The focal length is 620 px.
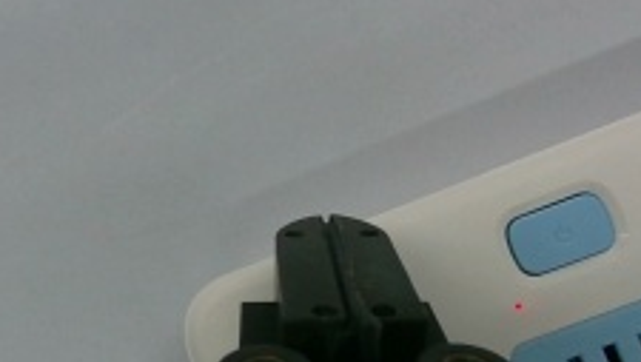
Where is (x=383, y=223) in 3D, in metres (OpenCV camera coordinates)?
(0.012, 0.008, 0.119)

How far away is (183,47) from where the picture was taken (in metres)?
0.159

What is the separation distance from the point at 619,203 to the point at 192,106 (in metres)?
0.098

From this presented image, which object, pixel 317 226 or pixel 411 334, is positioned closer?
pixel 411 334

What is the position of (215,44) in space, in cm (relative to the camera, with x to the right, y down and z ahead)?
(-2.7, -3.4, 15.8)

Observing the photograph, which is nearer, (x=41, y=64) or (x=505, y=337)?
(x=505, y=337)

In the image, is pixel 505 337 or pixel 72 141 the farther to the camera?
pixel 72 141

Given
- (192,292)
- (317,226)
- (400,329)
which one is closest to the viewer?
(400,329)

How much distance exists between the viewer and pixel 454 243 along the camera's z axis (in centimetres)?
11.7

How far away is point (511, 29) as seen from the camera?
0.496ft

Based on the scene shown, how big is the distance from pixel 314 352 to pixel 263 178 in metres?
0.080

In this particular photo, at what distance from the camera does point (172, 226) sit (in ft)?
0.503

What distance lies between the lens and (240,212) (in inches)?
5.99

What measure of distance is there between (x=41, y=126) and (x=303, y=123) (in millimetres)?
70

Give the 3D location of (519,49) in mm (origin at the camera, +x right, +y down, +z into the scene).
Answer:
(46, -30, 150)

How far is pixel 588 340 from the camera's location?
113 mm

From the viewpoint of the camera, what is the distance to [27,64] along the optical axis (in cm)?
16.3

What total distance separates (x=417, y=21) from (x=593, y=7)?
0.131 ft

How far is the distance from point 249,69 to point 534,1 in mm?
69

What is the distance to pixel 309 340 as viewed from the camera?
77 millimetres

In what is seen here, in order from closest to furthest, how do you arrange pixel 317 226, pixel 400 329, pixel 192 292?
pixel 400 329
pixel 317 226
pixel 192 292

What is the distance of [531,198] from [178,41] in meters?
0.095

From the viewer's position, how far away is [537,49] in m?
0.150
